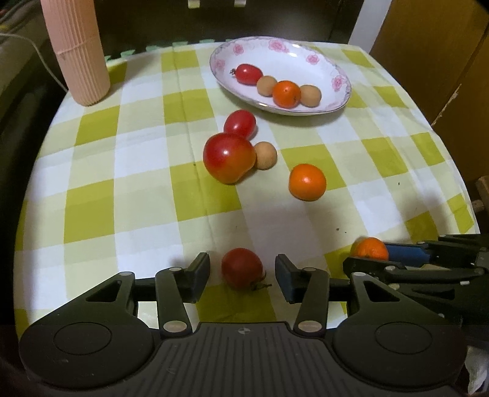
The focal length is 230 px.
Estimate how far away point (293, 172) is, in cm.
19.2
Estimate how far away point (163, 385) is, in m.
0.04
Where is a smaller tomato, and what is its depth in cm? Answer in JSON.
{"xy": [240, 123], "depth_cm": 20.7}
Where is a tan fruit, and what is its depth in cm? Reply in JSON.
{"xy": [265, 154], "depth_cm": 20.1}
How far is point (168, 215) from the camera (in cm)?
18.2
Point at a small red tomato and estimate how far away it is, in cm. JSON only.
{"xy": [241, 268], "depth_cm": 14.6}
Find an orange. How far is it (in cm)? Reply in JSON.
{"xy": [307, 181], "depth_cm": 18.5}
